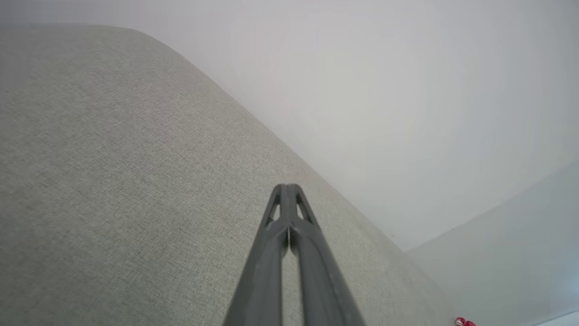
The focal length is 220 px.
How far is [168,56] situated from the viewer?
41.2cm

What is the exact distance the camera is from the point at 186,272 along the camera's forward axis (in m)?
0.177

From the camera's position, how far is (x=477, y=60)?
491mm

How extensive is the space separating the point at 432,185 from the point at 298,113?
475 mm

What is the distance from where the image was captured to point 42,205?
144 millimetres

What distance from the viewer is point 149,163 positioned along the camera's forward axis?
21.8 cm

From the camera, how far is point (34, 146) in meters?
0.164

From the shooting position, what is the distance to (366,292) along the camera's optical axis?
30.2 cm

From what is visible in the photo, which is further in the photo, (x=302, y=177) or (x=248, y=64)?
(x=248, y=64)

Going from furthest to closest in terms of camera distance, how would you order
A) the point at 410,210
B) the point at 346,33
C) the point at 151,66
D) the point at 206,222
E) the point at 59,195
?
the point at 410,210 → the point at 346,33 → the point at 151,66 → the point at 206,222 → the point at 59,195

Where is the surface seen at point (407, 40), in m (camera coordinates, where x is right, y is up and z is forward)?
(0.269, 0.252, 0.498)

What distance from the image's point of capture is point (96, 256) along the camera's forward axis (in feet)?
0.486

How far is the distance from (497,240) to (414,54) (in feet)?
2.533

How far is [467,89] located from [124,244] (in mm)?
705

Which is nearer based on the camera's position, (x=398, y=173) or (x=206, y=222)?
(x=206, y=222)

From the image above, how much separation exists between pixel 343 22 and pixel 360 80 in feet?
0.454

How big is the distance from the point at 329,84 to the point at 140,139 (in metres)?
0.463

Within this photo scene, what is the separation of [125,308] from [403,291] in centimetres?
41.6

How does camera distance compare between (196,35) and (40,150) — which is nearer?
(40,150)

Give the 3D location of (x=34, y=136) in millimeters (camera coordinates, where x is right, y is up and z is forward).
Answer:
(-199, 12, 168)

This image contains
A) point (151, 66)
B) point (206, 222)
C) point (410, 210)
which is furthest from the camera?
point (410, 210)

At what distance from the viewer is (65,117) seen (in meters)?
0.195

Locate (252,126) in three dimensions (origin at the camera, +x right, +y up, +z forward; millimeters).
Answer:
(-66, 49, 422)
